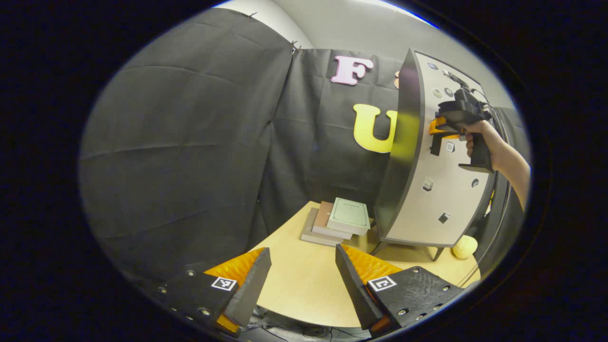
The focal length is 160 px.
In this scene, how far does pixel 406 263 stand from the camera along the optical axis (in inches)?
16.89

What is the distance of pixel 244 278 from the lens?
8.0 cm

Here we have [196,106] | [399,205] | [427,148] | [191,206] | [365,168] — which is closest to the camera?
[427,148]

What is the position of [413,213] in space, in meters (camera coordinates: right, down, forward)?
(0.368, 0.152, 0.388)

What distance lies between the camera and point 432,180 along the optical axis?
34.6 cm

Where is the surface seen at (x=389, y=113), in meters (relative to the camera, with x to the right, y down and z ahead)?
(0.548, -0.433, 0.774)

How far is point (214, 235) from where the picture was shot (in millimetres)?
743

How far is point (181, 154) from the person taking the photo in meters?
0.52

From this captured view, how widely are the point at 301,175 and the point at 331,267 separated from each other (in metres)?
0.69

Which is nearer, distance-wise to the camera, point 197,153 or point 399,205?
point 399,205

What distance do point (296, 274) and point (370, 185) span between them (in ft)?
2.37

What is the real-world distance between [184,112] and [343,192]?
3.379ft

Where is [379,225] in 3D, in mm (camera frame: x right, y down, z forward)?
(306, 236, 516)

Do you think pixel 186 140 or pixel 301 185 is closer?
pixel 186 140

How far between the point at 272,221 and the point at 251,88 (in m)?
1.07

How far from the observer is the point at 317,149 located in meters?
0.95

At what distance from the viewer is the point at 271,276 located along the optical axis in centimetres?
36.0

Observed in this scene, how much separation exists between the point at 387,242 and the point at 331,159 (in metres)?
0.63

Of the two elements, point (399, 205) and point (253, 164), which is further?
point (253, 164)

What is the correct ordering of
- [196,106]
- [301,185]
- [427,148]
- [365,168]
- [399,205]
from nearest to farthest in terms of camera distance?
[427,148] < [399,205] < [196,106] < [365,168] < [301,185]

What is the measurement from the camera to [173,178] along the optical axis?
50.7 centimetres

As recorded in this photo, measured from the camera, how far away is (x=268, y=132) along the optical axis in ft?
3.14

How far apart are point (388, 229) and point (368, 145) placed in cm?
59.3
